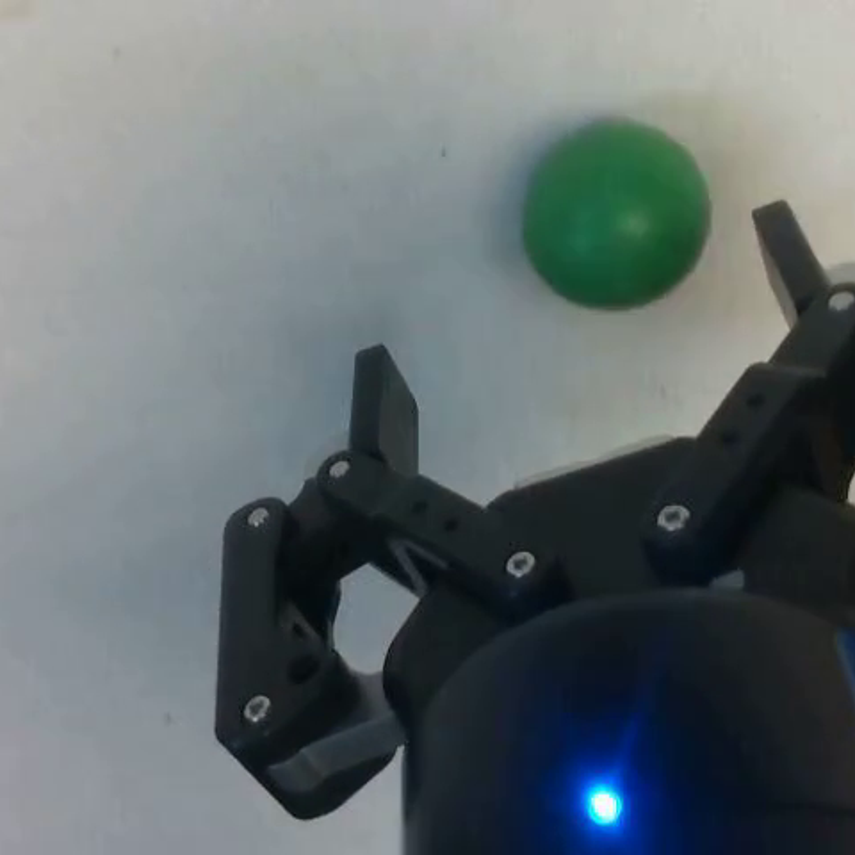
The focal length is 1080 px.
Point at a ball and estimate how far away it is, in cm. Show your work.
Pixel: (615, 211)
Endpoints: (616, 120), (616, 309)
Apparent size = 309 − 120 = 189 px
Physical size ≈ 4.2 cm
Depth = focal length × physical size / apparent size = 1080 × 4.2 / 189 = 24.0 cm
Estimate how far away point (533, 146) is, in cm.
26.8
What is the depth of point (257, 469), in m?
0.34
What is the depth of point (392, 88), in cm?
26.0
